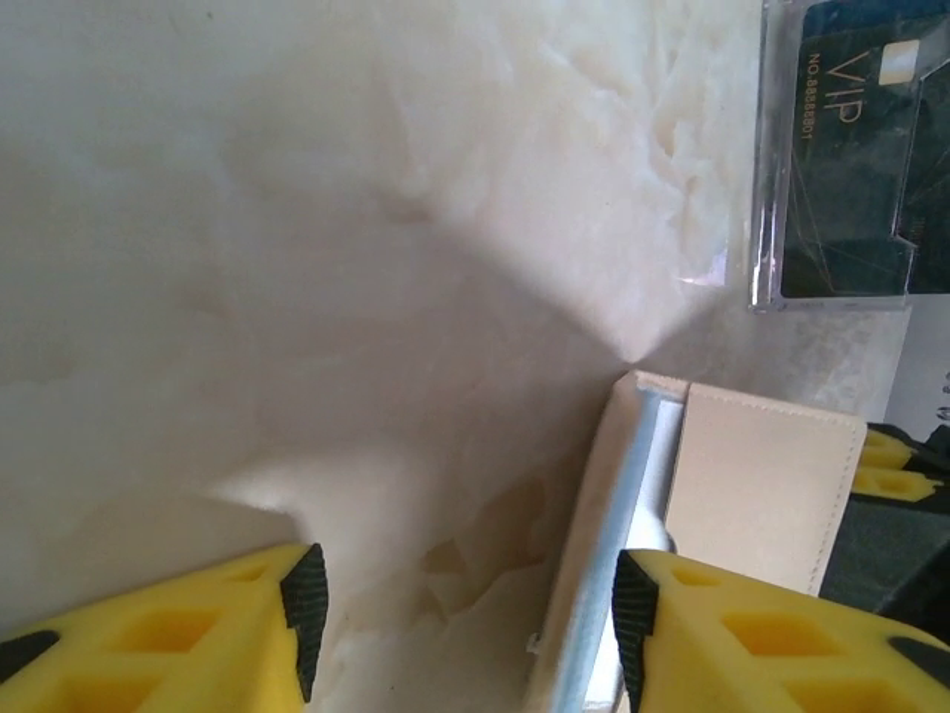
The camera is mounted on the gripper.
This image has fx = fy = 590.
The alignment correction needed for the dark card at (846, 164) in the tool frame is 12.1 cm right and 4.7 cm up.
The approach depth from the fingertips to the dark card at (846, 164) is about 12.6 cm.
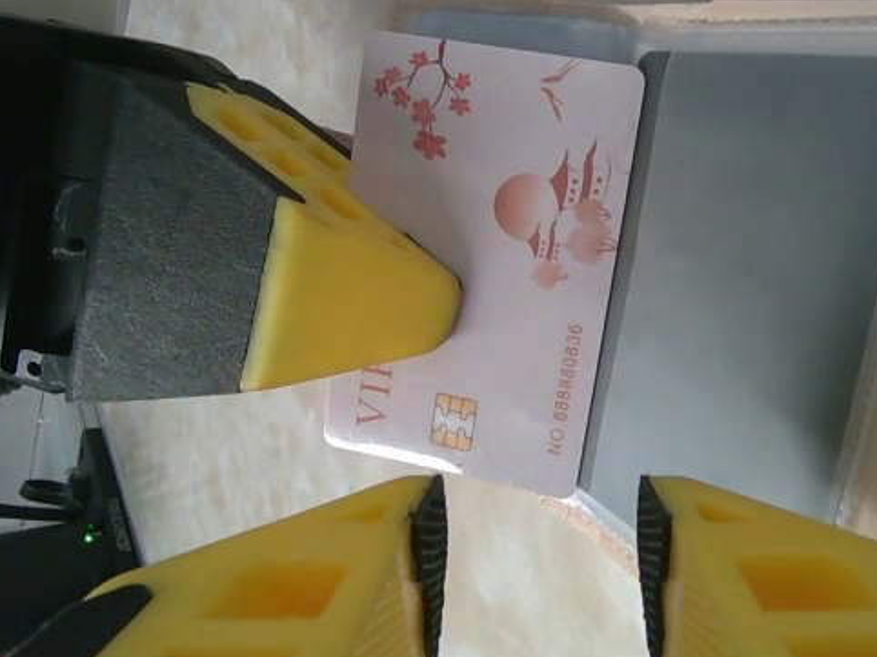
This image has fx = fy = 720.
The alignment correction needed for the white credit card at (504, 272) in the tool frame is 0.7 cm left and 0.6 cm up.
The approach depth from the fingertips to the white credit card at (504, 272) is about 5.5 cm.
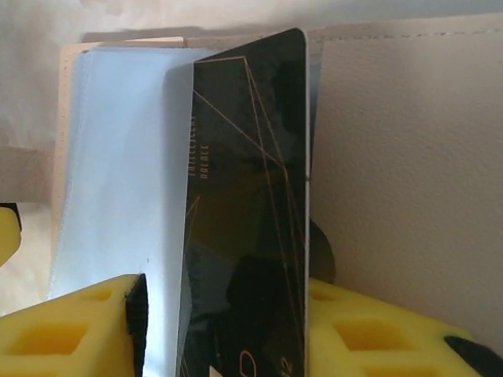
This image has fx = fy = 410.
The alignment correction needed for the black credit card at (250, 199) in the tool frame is 0.8 cm right and 2.3 cm up.
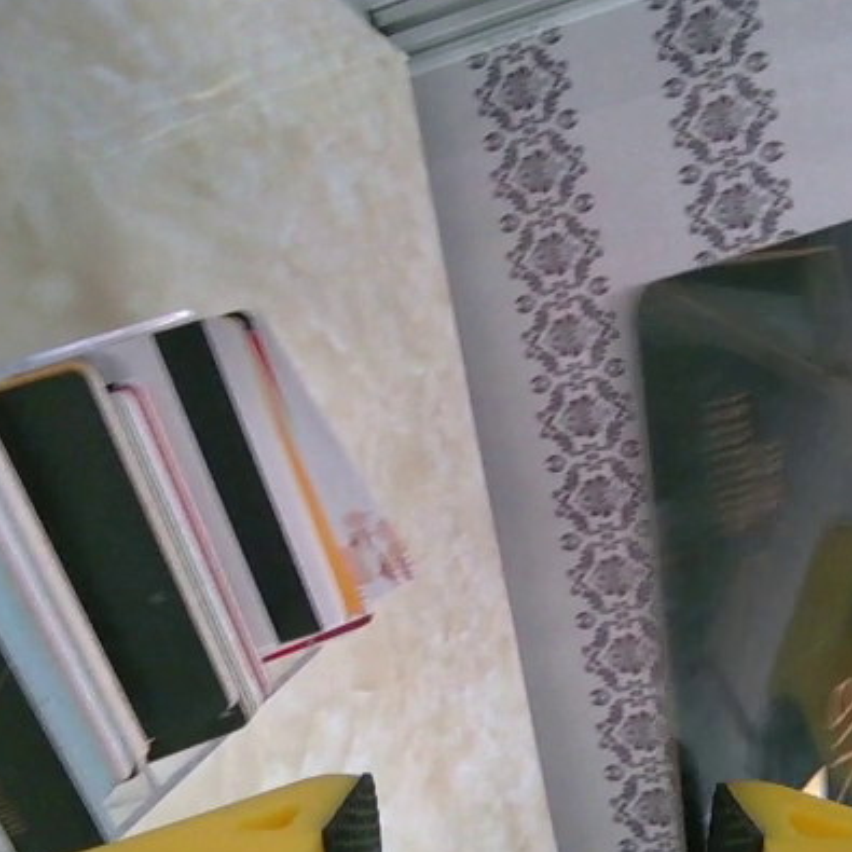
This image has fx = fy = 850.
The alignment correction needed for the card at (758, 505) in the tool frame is 2.3 cm right and 3.2 cm up.
